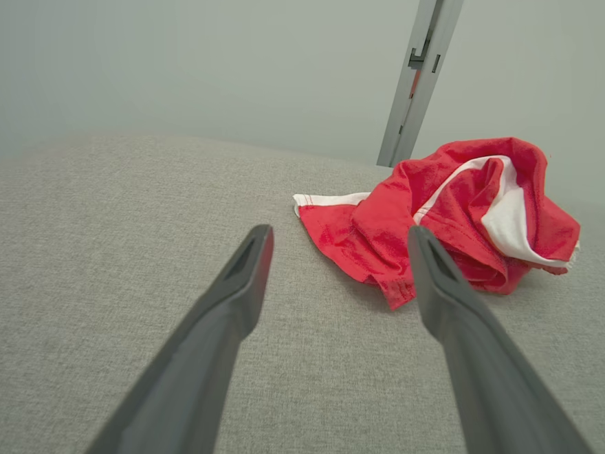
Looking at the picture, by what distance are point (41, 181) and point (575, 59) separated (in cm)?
91.6

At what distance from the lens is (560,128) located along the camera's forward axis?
2.309ft

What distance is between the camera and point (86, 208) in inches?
11.86

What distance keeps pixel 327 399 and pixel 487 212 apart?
0.179 meters

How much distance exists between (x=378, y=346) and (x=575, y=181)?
87.1cm

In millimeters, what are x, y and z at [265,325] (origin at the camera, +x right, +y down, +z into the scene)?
(-23, 64, 224)

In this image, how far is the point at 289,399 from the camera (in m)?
0.190

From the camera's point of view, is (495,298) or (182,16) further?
(182,16)

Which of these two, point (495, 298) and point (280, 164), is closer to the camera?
point (495, 298)

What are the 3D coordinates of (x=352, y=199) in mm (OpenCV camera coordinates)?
(51, -28, 335)

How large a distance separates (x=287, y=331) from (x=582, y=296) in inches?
10.58

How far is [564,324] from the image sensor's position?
0.819ft

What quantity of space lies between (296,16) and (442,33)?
28.4 centimetres

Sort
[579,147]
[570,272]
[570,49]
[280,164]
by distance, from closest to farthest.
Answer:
[570,272]
[280,164]
[570,49]
[579,147]

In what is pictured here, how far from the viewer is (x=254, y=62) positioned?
26.15 inches

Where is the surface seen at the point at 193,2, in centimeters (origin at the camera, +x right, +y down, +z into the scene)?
(-20.0, -41.3, 61.0)

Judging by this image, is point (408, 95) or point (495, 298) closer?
point (495, 298)

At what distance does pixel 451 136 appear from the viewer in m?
0.728

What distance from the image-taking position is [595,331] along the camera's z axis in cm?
24.7

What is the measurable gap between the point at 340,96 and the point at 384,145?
151 millimetres

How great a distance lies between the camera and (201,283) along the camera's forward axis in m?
0.245

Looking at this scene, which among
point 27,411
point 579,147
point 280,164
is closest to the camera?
point 27,411

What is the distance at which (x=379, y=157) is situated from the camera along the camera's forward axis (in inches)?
30.20
